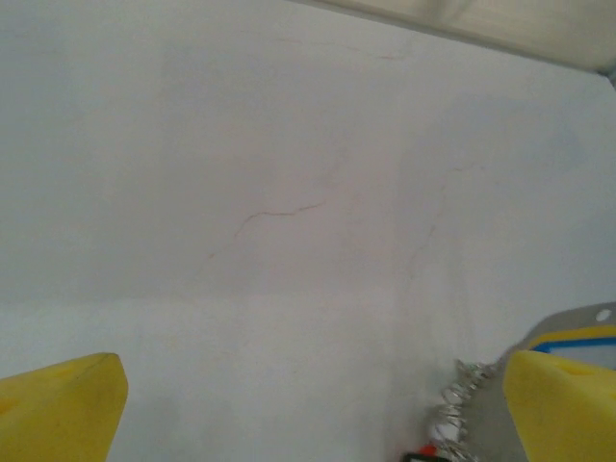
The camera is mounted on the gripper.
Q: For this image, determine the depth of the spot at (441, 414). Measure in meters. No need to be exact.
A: 0.30 meters
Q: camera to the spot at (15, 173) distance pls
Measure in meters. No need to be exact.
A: 0.27 meters
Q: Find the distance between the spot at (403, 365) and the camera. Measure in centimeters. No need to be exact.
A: 31 centimeters
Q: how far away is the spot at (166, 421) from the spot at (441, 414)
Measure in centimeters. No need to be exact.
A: 21 centimeters
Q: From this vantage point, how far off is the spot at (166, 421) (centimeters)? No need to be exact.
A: 24 centimeters
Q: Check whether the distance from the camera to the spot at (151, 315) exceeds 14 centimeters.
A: yes
